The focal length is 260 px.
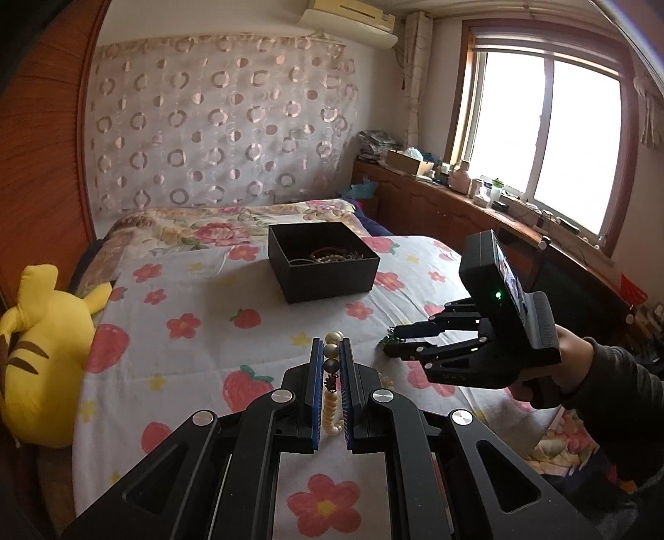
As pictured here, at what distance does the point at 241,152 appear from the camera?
69.53 inches

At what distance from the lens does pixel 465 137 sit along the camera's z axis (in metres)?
1.68

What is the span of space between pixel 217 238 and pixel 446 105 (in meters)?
2.05

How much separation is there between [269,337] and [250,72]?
2.09m

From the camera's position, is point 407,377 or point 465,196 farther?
point 465,196

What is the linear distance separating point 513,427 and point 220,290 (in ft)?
1.31

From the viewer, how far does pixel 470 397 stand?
0.23 metres

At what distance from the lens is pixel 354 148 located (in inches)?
85.13

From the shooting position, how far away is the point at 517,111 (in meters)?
1.21

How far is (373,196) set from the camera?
6.619ft

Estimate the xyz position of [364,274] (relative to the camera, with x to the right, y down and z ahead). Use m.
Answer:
(0.044, -0.011, 0.345)

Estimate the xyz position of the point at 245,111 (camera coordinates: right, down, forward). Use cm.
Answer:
(-66.8, -132.4, 157.8)

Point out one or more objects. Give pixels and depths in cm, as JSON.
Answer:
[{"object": "open black square cardboard box", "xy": [324, 266], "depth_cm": 31.0}]

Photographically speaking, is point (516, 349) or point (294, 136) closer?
point (516, 349)

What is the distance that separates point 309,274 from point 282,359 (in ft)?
0.35

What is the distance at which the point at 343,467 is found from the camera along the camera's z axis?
0.536ft

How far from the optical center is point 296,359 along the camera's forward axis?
252mm

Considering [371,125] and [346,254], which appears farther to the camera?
[371,125]
